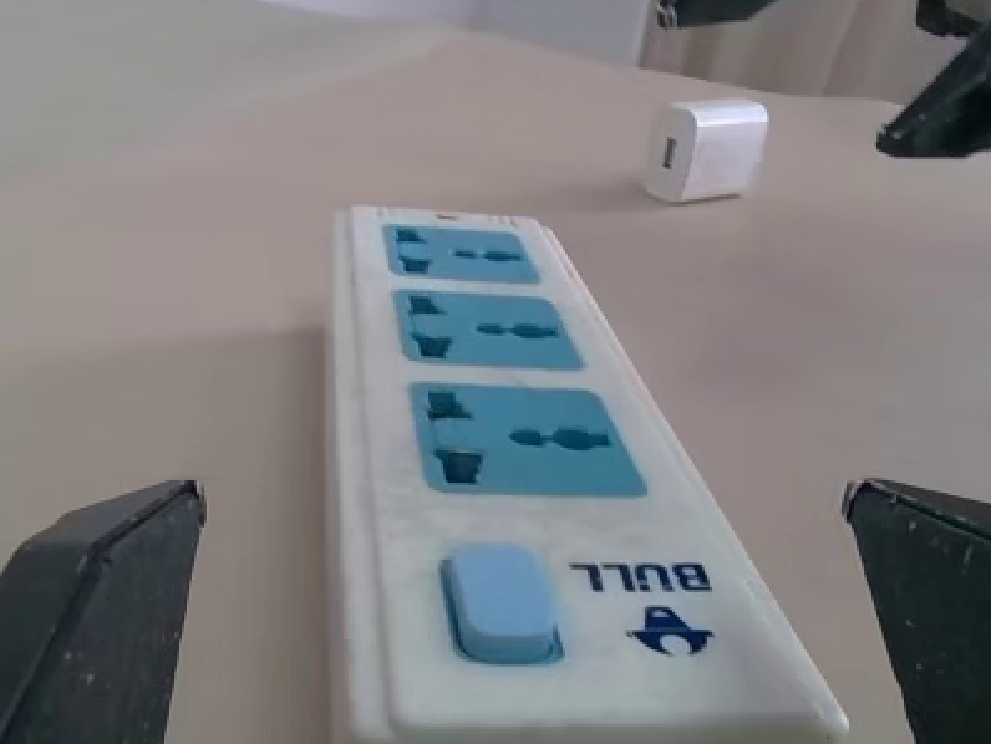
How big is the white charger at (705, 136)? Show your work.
Physical size ≈ 3.9 cm
Opposite edges: (705, 100), (705, 200)
Size in the image = 200 − 100 = 100 px
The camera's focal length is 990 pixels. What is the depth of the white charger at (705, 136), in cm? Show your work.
Distance = focal length × physical size ÷ size in the image = 990 × 3.9 ÷ 100 = 38.6 cm
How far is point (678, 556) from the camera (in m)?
0.136
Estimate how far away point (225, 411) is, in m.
0.223
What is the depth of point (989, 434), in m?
0.257
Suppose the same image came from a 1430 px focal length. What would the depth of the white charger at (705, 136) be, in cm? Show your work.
Distance = focal length × physical size ÷ size in the image = 1430 × 3.9 ÷ 100 = 55.8 cm
